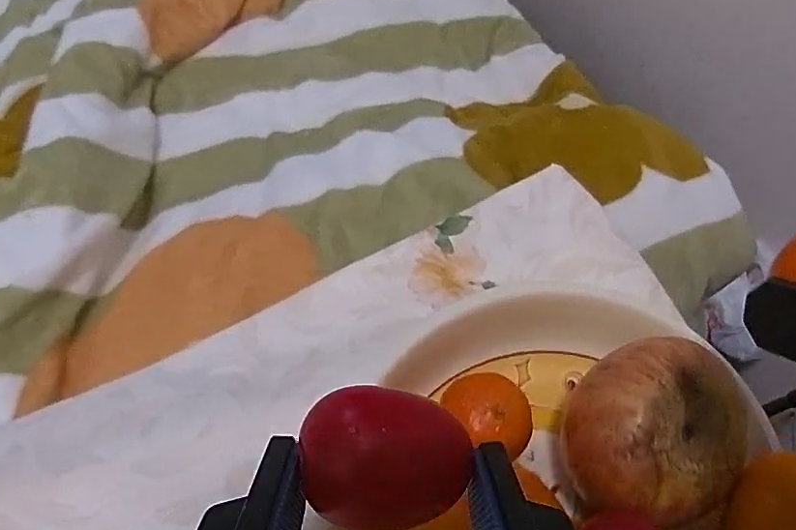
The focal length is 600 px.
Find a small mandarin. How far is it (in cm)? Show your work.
Pixel: (489, 409)
Endpoints: (462, 377), (524, 448)
Size in the image = sqrt((524 - 462)^2 + (448 - 377)^2) = 94 px
Real size: about 3.4 cm
Depth = focal length * real size / size in the image = 600 * 3.4 / 94 = 21.7 cm
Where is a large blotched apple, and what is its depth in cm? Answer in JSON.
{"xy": [660, 427], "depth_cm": 17.4}
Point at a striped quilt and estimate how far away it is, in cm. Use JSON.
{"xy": [102, 98], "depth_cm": 47.5}
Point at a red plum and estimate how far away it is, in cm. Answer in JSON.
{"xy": [382, 472], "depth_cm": 10.3}
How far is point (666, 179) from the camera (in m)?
0.456
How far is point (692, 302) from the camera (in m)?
0.475
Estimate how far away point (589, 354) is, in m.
0.249
